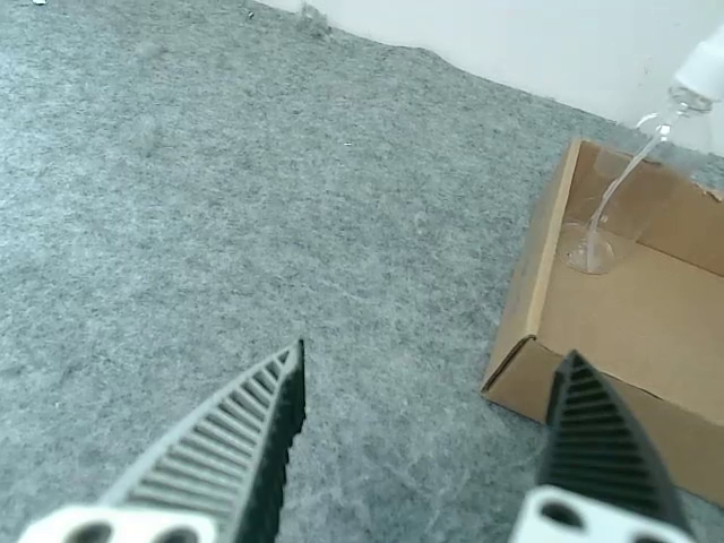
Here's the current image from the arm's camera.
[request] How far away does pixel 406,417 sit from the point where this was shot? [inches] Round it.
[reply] 10
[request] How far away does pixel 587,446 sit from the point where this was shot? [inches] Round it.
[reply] 4
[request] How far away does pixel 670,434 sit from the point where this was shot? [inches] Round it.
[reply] 9
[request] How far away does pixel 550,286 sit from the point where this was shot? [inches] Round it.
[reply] 13
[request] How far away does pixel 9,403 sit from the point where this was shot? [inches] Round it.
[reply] 9
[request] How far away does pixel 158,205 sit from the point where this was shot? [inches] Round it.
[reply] 13
